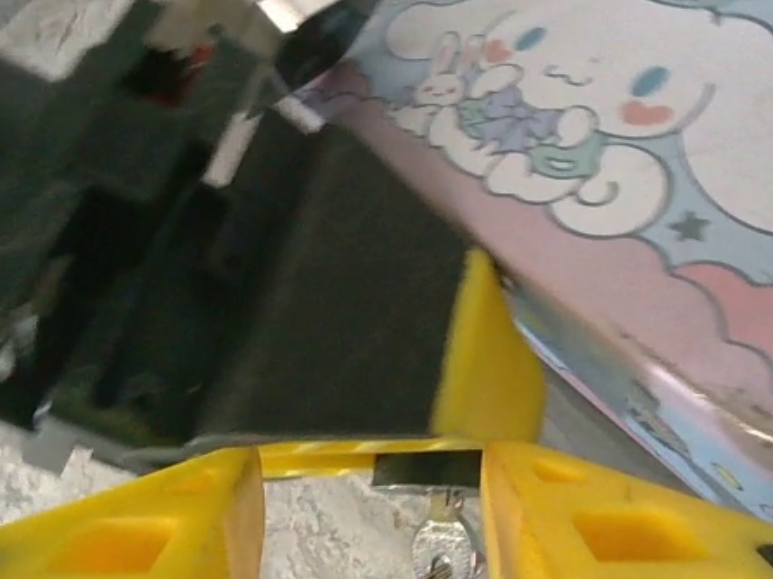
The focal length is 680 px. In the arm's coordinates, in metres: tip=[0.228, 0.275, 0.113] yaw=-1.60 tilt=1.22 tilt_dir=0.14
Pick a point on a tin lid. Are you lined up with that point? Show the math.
Tin lid: at (711, 152)
Going straight down, the gripper lands at: (373, 476)
Gap right in the image ≈ 0.060 m
Gap up in the image ≈ 0.052 m
Image right, in the arm's axes = (cos(yaw), sin(yaw)) = (cos(-1.60), sin(-1.60)) = (-0.029, -1.000)
Image up, in the arm's axes = (-sin(yaw), cos(yaw)) = (1.000, -0.029)
Move = gap right × image right + gap up × image up = 0.060 × (-0.029, -1.000) + 0.052 × (1.000, -0.029) = (0.050, -0.062) m
Goal = tip + move = (0.228, 0.275) + (0.050, -0.062) = (0.278, 0.213) m
Length of the move = √(0.050² + (-0.062)²) = 0.080 m
Lined up (within 0.02 m)? 0.080 ≥ 0.02, so no
